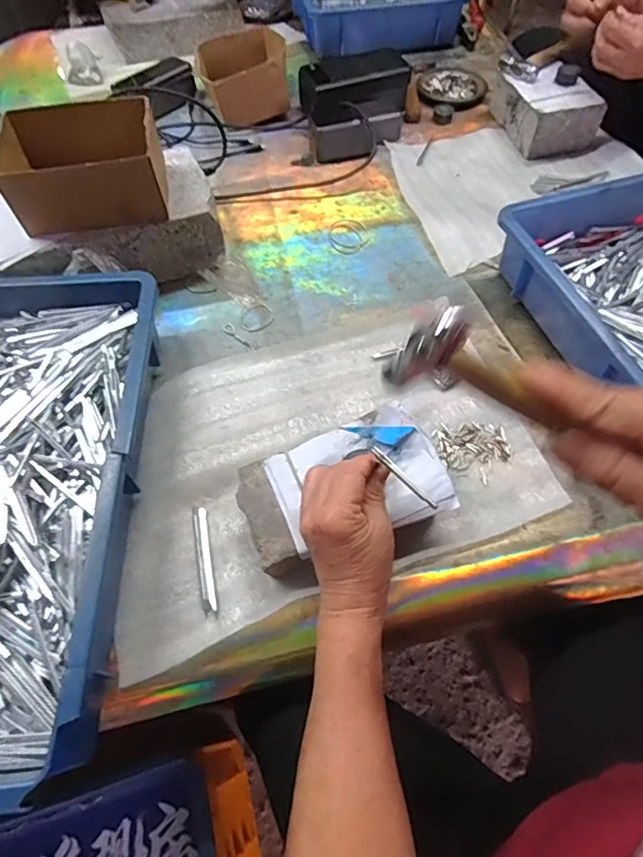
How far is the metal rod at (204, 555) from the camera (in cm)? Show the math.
Endpoints: (198, 507), (211, 615)
Physical span: about 9.3 cm
Span in the image = sqrt((211 - 198)^2 + (615 - 507)^2) = 109 px
Focal length: about 480 px
Depth = focal length * physical span / span in the image = 480 * 9.3 / 109 = 41.0 cm
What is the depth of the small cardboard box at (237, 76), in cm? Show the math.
Endpoints: (248, 26), (247, 127)
Physical span: about 15.2 cm
Span in the image = sqrt((248 - 247)^2 + (127 - 26)^2) = 101 px
Depth = focal length * physical span / span in the image = 480 * 15.2 / 101 = 72.2 cm
